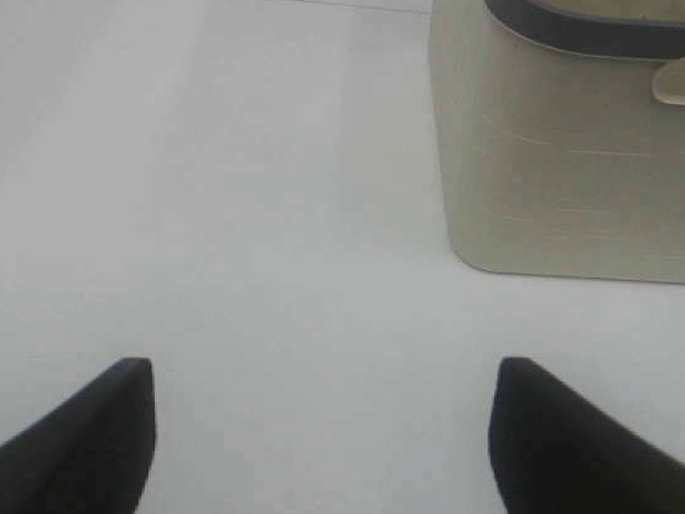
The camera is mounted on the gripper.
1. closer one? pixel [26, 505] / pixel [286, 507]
Pixel [26, 505].
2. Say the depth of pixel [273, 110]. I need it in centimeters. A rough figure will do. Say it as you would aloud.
Fifty-six centimetres.
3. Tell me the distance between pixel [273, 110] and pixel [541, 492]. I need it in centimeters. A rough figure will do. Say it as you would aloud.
Fifty centimetres.
